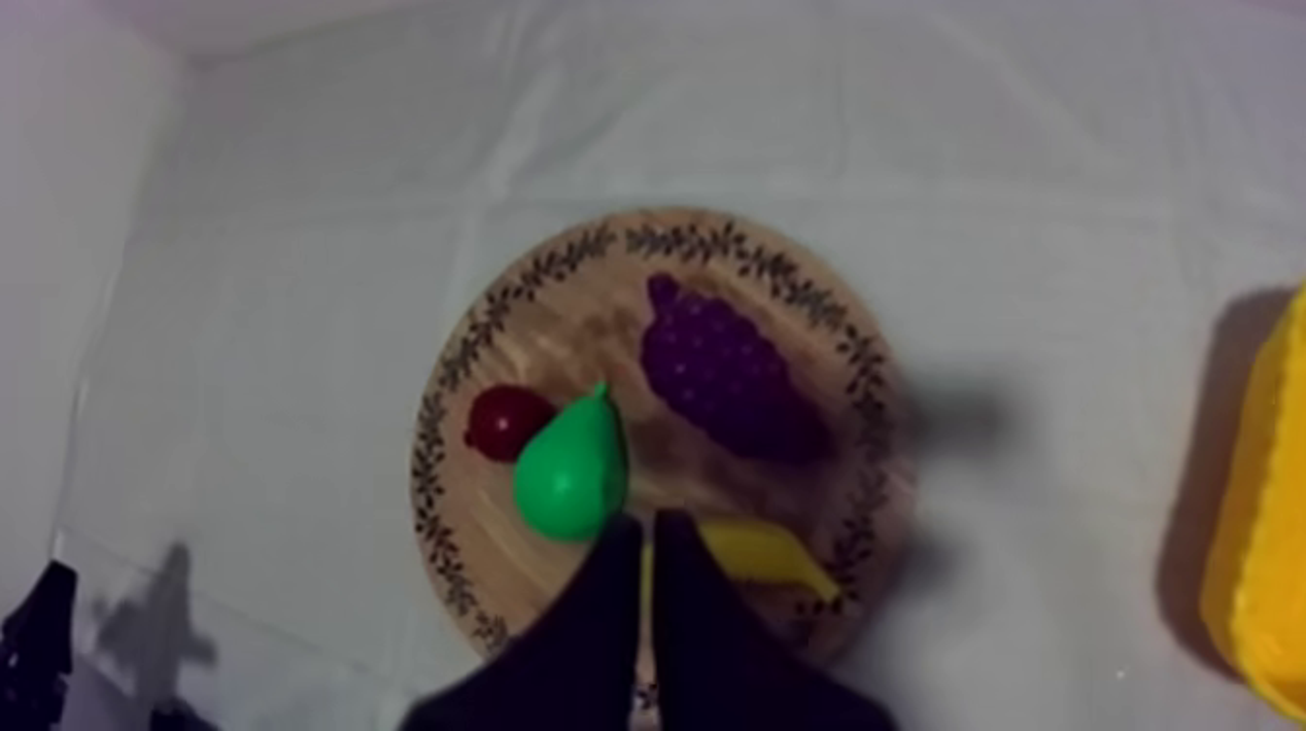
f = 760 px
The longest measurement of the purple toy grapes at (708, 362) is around 11.3 centimetres.
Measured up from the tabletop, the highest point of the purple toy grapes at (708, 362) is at 5.2 centimetres.
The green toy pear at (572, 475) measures 5.9 centimetres across.
